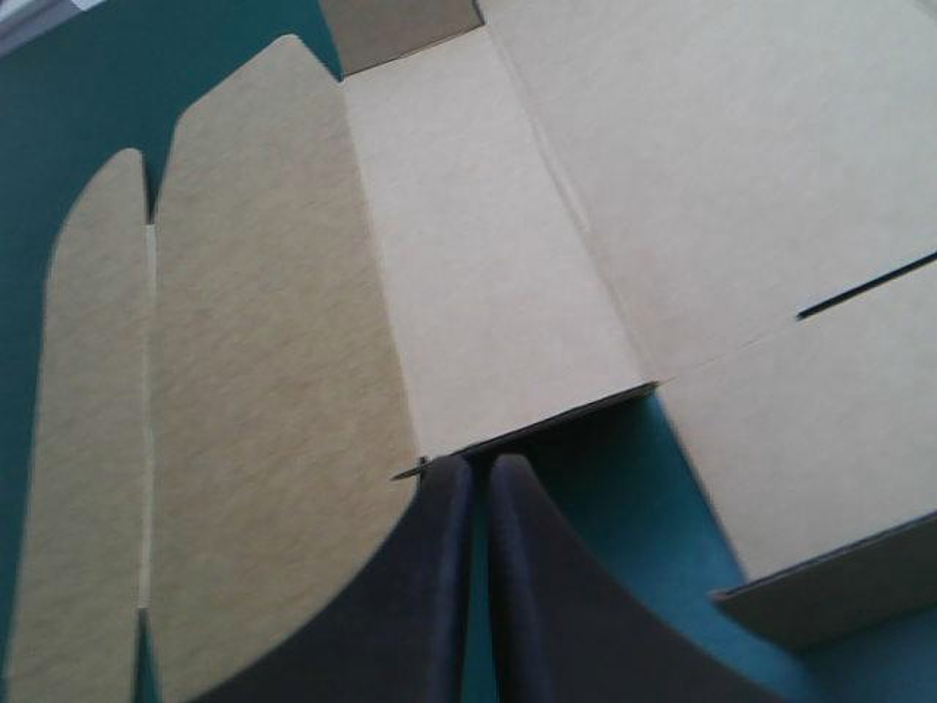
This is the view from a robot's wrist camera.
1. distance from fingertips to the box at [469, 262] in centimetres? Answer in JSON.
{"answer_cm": 24}
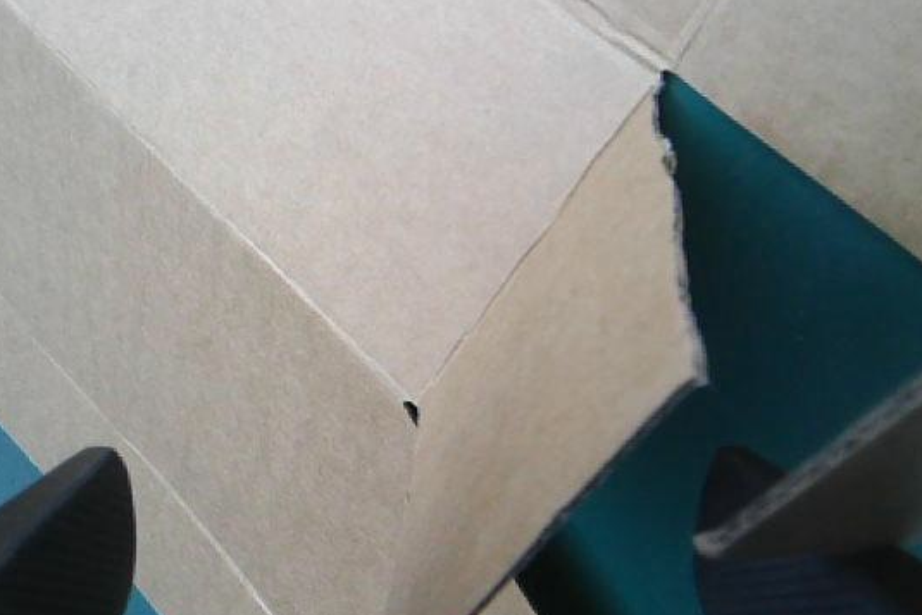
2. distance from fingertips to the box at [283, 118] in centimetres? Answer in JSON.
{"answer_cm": 12}
